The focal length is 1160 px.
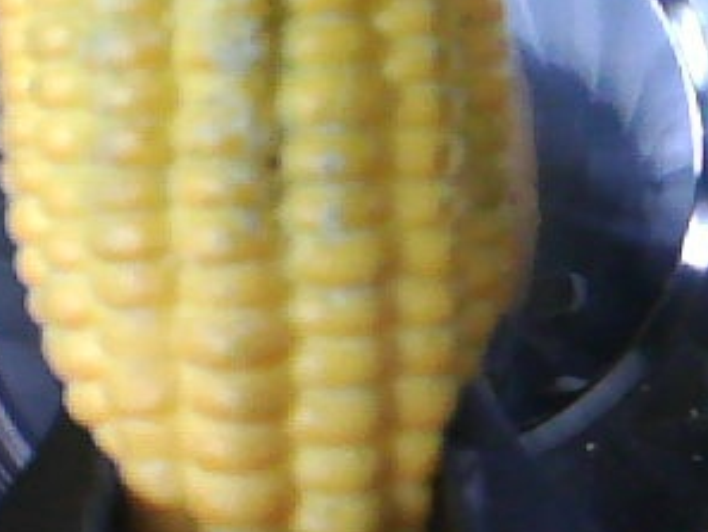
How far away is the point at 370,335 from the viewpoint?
0.083 m

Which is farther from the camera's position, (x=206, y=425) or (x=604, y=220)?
(x=604, y=220)

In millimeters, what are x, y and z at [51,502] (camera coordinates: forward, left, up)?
(87, 22, -17)

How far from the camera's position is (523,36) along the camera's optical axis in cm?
22.8

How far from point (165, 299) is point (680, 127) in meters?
0.158

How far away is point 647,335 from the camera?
0.221 metres

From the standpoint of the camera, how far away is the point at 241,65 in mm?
79

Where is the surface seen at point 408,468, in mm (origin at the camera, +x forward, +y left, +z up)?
(86, -4, -14)

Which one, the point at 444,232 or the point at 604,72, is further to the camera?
the point at 604,72

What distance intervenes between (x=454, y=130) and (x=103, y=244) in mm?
27

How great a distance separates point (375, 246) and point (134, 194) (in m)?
0.017

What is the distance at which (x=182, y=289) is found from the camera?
8.2 cm

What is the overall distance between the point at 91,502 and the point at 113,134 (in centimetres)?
2.7

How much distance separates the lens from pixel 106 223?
0.083 metres

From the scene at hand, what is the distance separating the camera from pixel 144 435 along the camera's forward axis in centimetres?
8.5

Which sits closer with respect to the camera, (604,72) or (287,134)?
(287,134)

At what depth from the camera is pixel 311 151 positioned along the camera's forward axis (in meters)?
0.080

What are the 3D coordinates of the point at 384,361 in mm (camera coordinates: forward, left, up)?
(84, -2, -7)

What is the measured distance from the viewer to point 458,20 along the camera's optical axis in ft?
0.279
